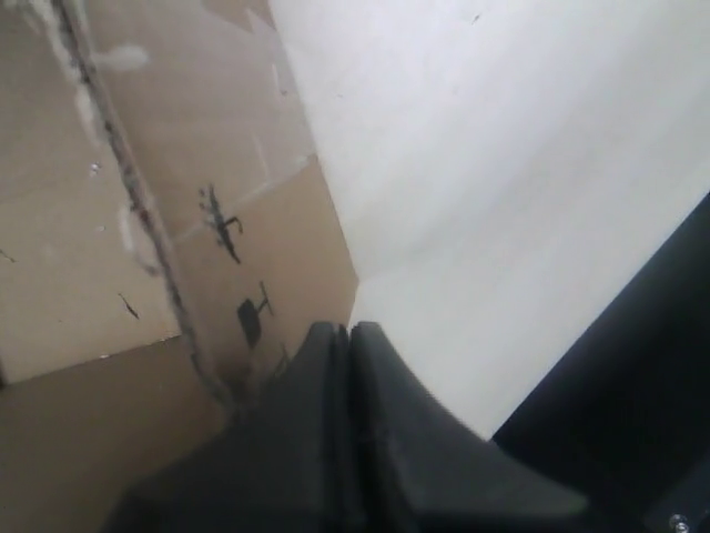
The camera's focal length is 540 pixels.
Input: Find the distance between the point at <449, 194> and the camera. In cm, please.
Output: 27.5cm
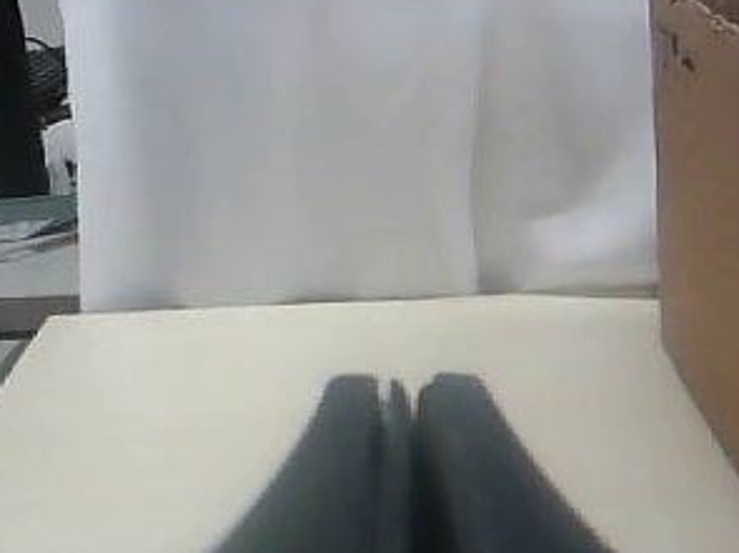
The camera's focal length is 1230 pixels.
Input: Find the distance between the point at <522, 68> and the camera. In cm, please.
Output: 68.7cm
